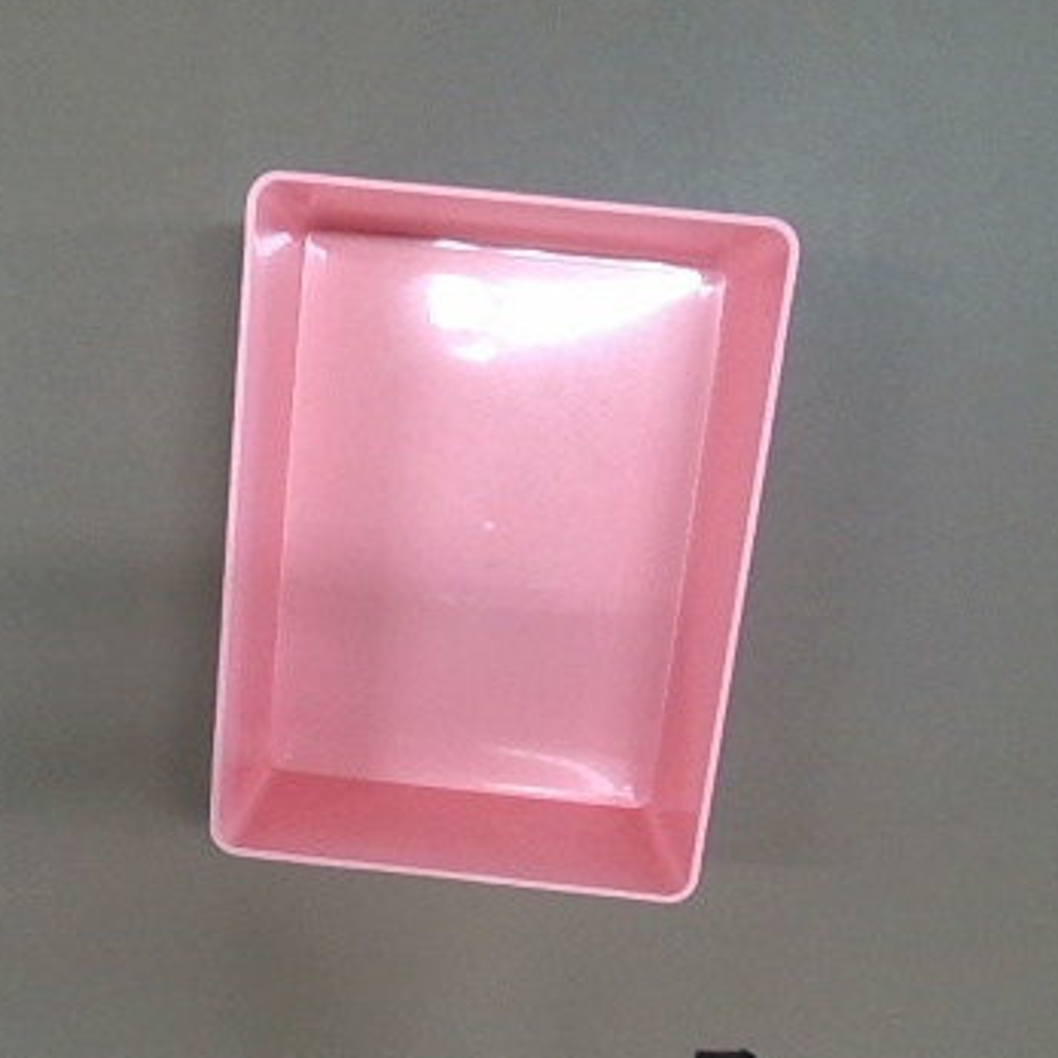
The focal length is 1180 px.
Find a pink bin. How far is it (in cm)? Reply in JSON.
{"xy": [501, 394], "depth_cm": 62.6}
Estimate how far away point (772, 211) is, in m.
0.598
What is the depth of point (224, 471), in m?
0.644
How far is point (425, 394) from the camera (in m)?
0.629
